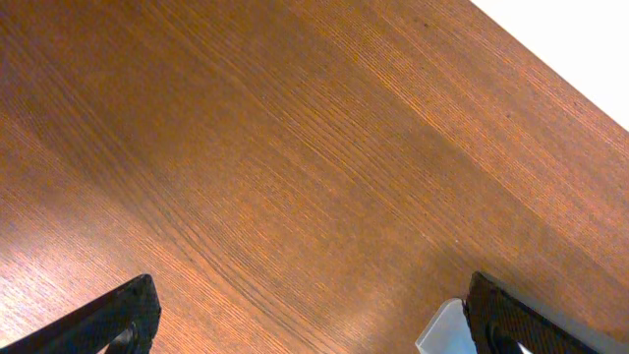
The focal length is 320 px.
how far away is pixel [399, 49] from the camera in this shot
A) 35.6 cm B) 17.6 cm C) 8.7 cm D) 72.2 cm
A
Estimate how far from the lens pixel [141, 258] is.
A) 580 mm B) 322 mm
B
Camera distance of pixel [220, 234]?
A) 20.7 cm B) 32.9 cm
B
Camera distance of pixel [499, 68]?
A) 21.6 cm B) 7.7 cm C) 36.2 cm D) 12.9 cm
C
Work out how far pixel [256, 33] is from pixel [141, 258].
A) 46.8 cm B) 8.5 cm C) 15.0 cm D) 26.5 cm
D
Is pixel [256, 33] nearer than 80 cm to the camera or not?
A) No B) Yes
B
